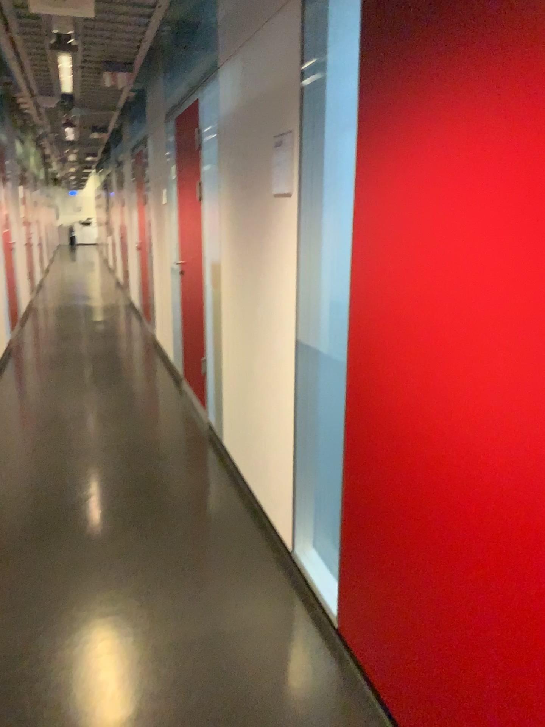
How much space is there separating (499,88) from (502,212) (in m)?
0.22

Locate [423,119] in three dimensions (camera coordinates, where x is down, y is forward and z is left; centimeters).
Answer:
(-52, 132, -33)

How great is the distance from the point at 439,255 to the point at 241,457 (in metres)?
1.94

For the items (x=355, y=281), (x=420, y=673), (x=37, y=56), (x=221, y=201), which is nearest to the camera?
(x=420, y=673)

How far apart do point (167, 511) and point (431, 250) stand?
212 centimetres

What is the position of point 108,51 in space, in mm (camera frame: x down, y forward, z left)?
(-1713, 3396, 921)

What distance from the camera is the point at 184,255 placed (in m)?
4.15

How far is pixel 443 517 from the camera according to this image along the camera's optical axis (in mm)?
1340

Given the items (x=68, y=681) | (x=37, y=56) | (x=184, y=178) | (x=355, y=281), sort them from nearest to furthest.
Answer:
1. (x=355, y=281)
2. (x=68, y=681)
3. (x=37, y=56)
4. (x=184, y=178)

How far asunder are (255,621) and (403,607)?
806mm

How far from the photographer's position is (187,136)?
12.6 ft

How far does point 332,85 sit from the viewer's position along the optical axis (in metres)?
1.90

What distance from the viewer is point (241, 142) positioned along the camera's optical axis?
8.89ft

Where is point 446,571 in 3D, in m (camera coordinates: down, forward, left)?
(0.48, 1.34, -0.39)

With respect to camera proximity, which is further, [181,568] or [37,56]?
[37,56]

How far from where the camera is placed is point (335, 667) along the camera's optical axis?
1.95m

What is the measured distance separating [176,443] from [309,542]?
1.66m

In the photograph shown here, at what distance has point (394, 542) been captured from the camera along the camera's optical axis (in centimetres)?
157

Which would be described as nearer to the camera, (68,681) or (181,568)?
(68,681)

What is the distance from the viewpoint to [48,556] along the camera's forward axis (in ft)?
8.43

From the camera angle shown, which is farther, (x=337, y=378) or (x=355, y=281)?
(x=337, y=378)

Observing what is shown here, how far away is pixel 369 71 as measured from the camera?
1.54m

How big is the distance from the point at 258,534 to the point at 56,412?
7.46 feet
